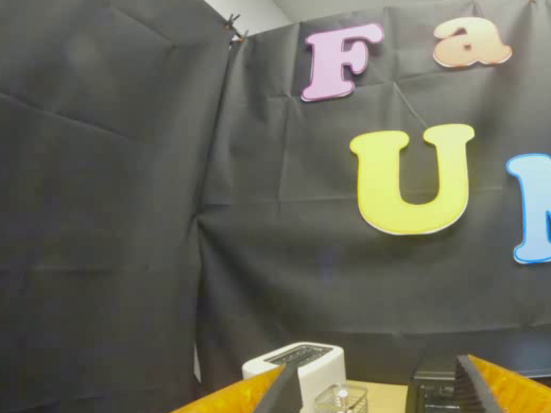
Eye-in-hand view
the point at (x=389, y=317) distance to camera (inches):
32
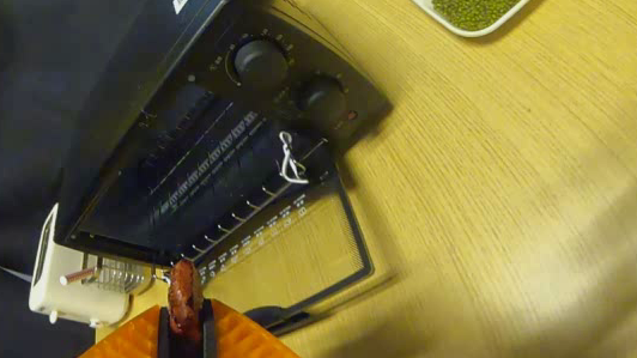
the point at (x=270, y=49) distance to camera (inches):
9
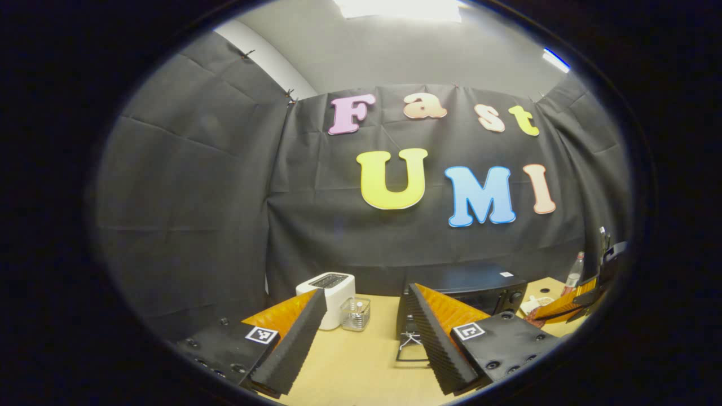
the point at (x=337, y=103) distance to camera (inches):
45
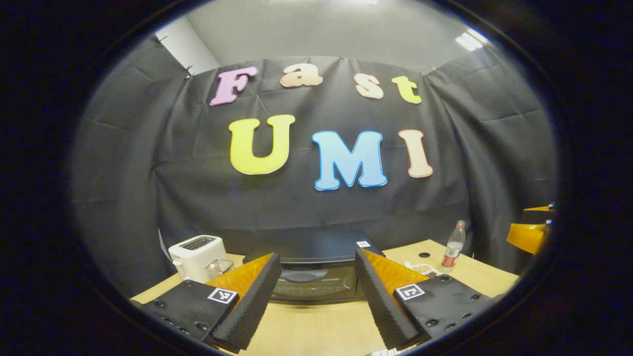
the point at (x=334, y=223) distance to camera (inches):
30
